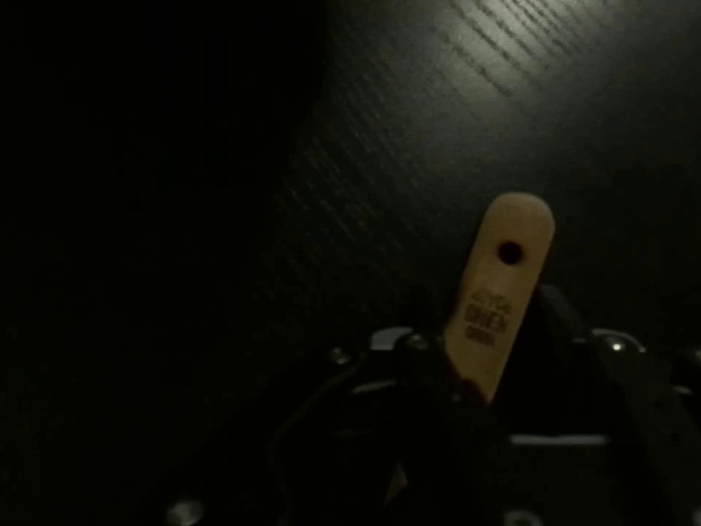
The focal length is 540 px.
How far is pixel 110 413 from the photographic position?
0.191 m

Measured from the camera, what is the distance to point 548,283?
180 mm

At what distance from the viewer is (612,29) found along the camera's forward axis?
187 mm

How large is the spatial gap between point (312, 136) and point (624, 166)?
0.363 ft

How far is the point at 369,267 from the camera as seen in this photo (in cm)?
18.8

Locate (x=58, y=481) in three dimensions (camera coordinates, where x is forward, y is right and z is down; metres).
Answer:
(0.190, -0.100, 0.075)

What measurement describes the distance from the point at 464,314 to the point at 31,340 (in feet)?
0.498

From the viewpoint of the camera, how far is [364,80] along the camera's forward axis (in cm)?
19.4

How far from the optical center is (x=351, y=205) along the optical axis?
191mm

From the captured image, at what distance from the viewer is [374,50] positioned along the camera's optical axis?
0.639 ft

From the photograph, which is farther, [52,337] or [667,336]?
[52,337]

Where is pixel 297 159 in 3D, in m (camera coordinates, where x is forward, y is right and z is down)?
(0.194, -0.019, -0.037)

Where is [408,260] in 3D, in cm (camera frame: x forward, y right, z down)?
(18.6, 2.0, -0.1)

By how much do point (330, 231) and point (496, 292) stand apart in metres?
0.064

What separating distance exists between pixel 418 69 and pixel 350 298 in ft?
0.282

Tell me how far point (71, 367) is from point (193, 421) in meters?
0.047

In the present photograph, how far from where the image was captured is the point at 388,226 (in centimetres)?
18.9

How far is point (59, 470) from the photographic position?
190 millimetres

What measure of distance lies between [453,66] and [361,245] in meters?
0.072
